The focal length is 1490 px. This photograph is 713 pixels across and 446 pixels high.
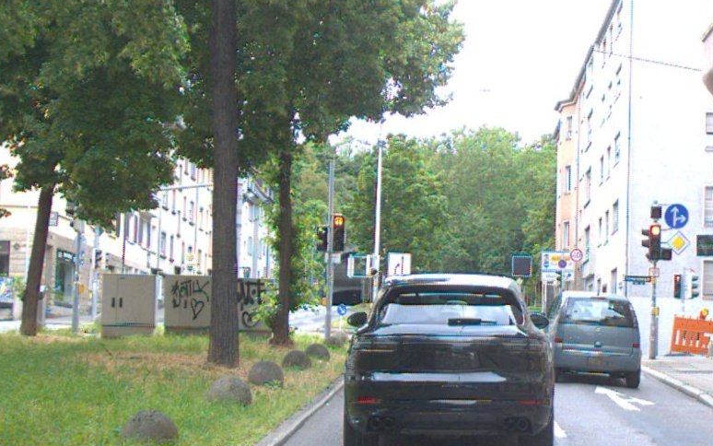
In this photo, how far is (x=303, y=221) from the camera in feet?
99.2

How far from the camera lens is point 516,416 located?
42.7ft

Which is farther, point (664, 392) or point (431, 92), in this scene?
point (431, 92)

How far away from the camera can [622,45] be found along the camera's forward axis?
6092cm

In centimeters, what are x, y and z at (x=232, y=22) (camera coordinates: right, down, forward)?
(-181, -282, 2242)

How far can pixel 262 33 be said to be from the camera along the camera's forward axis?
21.7 m

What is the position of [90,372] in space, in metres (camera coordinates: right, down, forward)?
(-3.32, 1.80, 19.08)

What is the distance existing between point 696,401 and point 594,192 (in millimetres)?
47258

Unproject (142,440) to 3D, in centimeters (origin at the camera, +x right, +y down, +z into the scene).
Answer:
(-175, 171, 1244)

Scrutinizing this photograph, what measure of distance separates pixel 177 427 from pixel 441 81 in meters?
17.6

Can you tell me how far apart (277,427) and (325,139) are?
12.8m

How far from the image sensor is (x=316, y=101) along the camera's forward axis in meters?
28.0

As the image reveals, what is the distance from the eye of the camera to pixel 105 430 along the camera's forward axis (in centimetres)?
1330

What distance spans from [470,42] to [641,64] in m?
28.0

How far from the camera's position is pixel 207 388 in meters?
18.1

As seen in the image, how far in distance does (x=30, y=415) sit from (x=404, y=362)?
3.32m

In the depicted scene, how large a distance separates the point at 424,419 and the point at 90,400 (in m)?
4.10

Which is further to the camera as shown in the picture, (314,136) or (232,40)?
(314,136)

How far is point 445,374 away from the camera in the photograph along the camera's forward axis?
13069 millimetres

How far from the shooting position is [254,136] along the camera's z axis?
2480cm

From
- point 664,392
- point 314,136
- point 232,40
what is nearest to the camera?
point 232,40

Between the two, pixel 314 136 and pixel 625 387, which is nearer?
pixel 625 387

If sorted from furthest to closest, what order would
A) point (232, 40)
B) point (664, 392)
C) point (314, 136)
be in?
point (314, 136) → point (664, 392) → point (232, 40)
